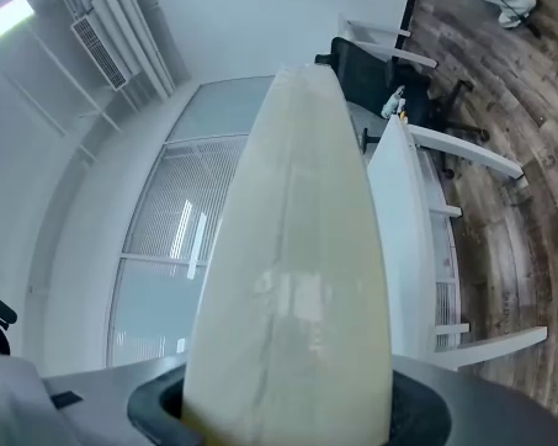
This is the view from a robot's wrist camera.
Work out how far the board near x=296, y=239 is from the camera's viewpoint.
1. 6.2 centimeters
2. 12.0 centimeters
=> 1.
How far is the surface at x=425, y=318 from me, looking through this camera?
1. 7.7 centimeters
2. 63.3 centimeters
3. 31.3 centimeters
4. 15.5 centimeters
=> 3.
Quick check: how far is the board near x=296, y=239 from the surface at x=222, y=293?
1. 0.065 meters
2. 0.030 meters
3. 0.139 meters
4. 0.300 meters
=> 2.
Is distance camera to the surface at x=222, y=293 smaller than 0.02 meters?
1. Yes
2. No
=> 2.
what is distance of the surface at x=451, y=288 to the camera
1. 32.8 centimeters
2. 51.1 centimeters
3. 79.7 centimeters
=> 3.
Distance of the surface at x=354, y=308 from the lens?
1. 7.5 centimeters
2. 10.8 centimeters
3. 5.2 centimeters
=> 3.
